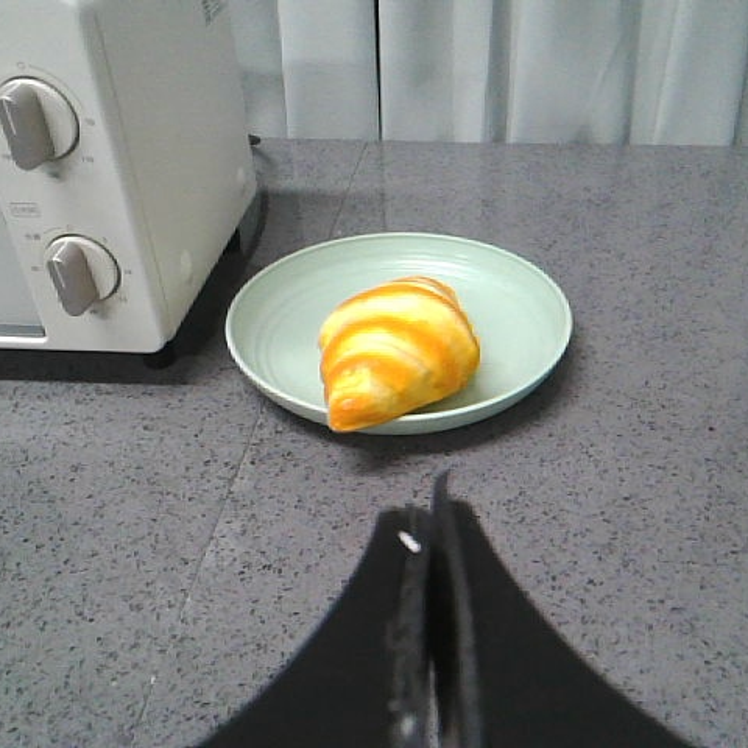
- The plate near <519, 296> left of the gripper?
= no
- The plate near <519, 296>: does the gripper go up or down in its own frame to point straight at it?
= down
